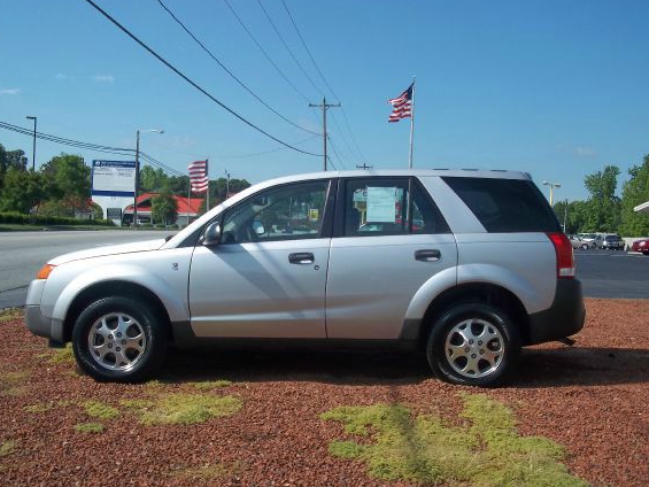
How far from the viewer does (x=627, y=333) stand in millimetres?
7670

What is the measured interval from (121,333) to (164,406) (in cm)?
85

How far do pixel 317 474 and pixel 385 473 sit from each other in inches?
14.5

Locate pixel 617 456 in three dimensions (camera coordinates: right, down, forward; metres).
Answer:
(1.71, 1.24, 3.66)

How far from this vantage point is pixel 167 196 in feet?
261

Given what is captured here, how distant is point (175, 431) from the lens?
409 cm

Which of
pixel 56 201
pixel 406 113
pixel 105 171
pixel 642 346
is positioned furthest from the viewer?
pixel 56 201

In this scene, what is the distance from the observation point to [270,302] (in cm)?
509

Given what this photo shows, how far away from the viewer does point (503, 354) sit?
4.97 metres

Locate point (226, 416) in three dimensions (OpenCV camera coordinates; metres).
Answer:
(-0.67, 1.19, 4.36)

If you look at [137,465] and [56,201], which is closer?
[137,465]

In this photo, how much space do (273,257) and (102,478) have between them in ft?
7.19

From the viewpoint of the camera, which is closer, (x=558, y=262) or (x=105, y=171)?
(x=558, y=262)

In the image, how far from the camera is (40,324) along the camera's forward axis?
5275 millimetres

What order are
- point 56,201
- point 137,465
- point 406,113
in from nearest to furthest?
point 137,465 → point 406,113 → point 56,201

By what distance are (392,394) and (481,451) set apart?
1.21m

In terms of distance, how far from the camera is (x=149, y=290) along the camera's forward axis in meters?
5.13

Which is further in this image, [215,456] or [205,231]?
[205,231]

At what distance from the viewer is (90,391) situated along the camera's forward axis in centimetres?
494

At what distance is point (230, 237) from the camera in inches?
205

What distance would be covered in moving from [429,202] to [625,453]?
7.79ft

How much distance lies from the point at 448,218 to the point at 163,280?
93.2 inches

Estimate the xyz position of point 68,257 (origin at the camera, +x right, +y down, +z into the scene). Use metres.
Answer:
(-2.18, 0.12, 5.42)
